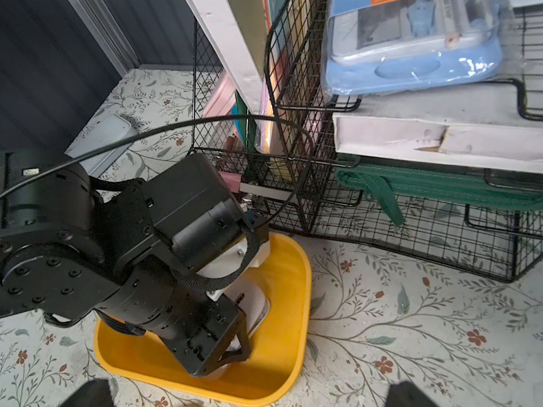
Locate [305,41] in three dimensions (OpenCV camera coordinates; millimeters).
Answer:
(29, -136, 298)

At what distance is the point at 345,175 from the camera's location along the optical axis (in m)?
0.329

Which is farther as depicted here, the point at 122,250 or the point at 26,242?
the point at 122,250

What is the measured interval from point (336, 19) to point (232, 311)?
0.243 meters

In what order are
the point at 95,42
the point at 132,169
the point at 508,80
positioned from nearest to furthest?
the point at 508,80 → the point at 132,169 → the point at 95,42

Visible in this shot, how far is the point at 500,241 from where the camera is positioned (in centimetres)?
36.3

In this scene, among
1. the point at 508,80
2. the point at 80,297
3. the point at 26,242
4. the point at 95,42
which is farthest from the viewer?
the point at 95,42

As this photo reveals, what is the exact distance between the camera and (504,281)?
0.343 m

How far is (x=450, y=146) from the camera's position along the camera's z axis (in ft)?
0.811

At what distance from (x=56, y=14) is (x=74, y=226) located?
0.667 metres

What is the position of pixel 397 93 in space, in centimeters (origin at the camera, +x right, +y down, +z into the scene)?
(8.5, -6.9, 22.8)

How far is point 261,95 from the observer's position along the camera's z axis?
1.150ft

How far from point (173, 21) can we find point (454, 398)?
715mm

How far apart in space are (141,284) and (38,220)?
0.231 ft

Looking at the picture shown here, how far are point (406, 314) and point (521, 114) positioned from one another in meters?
0.224

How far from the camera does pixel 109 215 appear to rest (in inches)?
7.76

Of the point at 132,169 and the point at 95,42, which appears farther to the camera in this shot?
the point at 95,42

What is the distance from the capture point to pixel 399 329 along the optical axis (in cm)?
34.7

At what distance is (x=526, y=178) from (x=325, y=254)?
214 millimetres

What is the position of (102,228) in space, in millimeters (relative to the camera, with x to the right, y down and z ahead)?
(-100, 14, 184)

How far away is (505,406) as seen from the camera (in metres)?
0.296

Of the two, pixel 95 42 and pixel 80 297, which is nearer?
pixel 80 297

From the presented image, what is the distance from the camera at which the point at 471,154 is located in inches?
9.69
